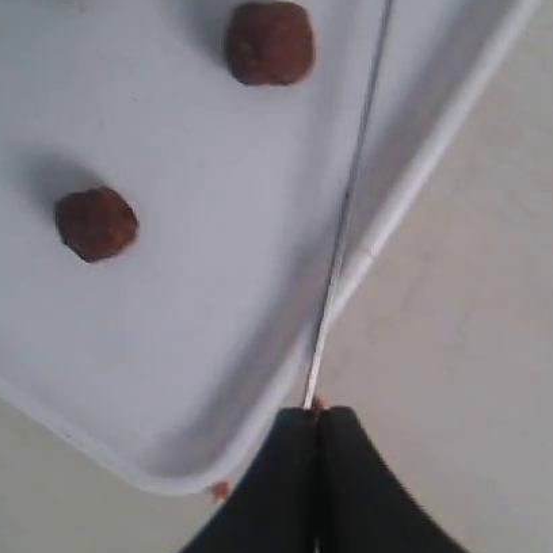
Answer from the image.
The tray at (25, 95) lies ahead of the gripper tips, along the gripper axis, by 13.7 cm.
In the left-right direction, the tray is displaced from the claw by 9.8 cm to the left.
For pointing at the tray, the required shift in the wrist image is up.
